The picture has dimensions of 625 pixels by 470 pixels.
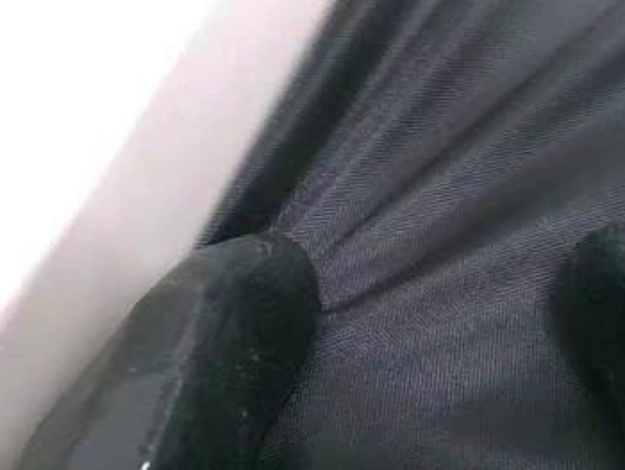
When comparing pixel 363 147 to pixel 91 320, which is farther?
pixel 363 147

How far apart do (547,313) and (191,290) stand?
5.6 centimetres

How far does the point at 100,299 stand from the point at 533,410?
0.187 feet

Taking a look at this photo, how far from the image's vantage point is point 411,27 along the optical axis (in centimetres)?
11.5

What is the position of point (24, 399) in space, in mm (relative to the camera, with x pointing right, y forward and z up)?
(-27, 71, -15)

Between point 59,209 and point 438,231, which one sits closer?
point 59,209

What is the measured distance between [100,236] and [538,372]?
0.060m

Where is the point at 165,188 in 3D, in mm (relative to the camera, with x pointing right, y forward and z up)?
(-17, 89, 6)

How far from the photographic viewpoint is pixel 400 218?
0.365 feet

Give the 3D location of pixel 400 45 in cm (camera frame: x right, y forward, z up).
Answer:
(1.4, 11.4, 3.0)

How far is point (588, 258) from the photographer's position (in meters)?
0.093

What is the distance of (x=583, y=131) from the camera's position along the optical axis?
113 mm

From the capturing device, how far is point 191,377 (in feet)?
0.214

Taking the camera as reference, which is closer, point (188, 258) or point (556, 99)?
point (188, 258)

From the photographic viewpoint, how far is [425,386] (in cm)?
10.1

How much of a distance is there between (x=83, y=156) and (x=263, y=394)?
32 millimetres

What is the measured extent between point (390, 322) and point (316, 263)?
0.014 metres

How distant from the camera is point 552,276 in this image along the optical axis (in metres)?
0.108

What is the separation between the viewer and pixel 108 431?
61 mm

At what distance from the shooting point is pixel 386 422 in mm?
98
